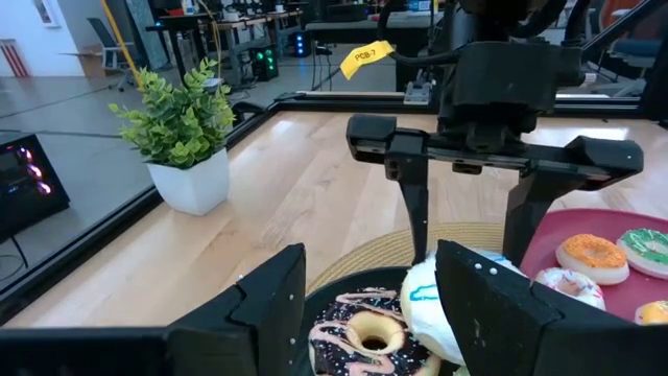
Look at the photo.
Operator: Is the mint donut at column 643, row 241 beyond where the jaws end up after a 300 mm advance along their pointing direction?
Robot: No.
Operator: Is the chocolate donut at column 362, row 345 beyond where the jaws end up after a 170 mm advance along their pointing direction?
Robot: No.
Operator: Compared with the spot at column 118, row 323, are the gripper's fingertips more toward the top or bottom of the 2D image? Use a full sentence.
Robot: The gripper's fingertips are nearer the top of the 2D image than the spot at column 118, row 323.
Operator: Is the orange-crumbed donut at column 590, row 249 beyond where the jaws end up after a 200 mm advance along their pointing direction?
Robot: No.
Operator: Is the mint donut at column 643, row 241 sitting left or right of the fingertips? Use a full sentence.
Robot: To line up with the mint donut at column 643, row 241, the gripper must shift right.
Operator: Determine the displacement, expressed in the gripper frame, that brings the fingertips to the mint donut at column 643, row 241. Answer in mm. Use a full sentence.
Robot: Move 257 mm to the right, 85 mm down and 164 mm forward.
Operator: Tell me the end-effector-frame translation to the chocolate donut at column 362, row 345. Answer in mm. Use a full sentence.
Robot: Move 7 mm to the right, 118 mm down and 81 mm forward.
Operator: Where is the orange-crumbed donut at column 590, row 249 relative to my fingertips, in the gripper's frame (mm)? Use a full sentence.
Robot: It's 205 mm to the right, 88 mm down and 155 mm forward in the gripper's frame.
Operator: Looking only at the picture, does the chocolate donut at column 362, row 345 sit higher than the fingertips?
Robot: No.
